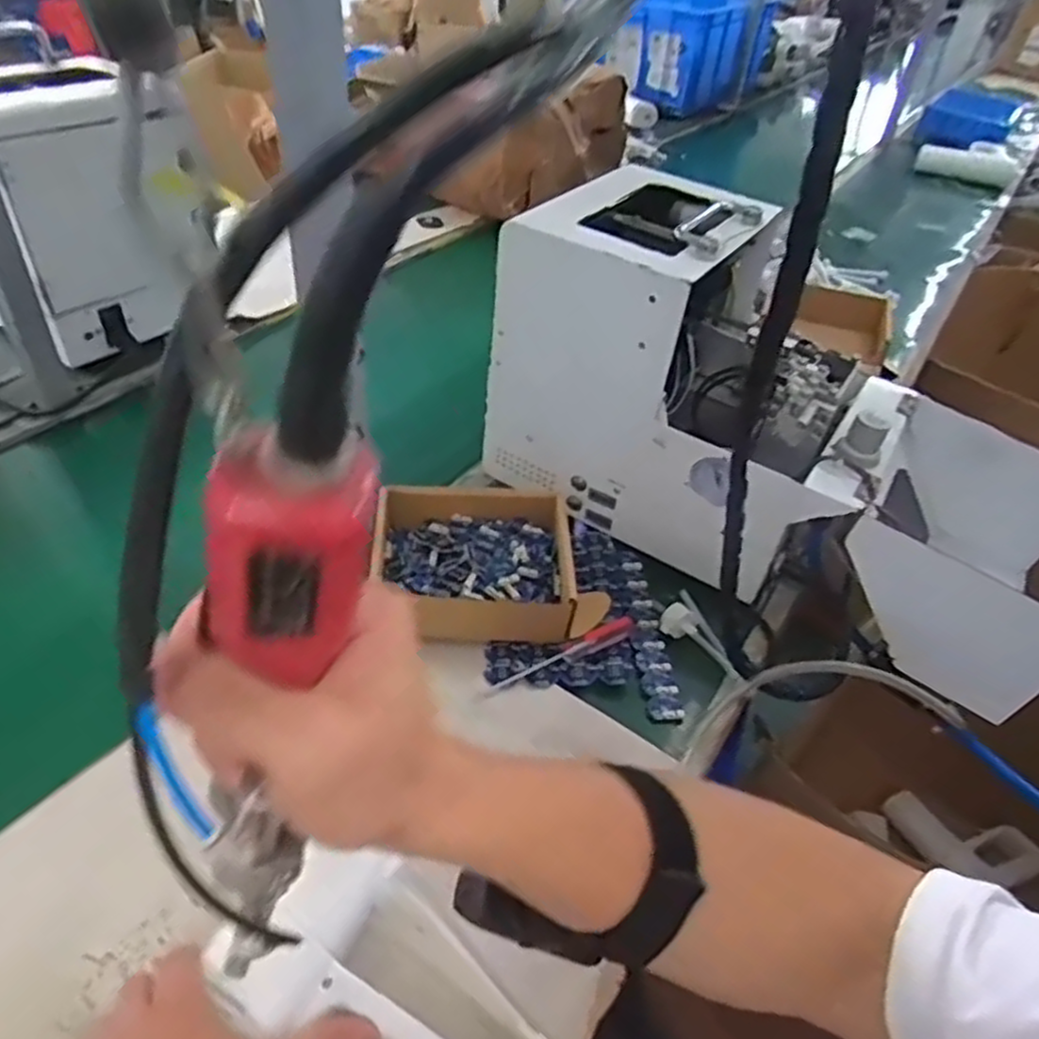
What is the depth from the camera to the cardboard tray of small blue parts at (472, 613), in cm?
65.9
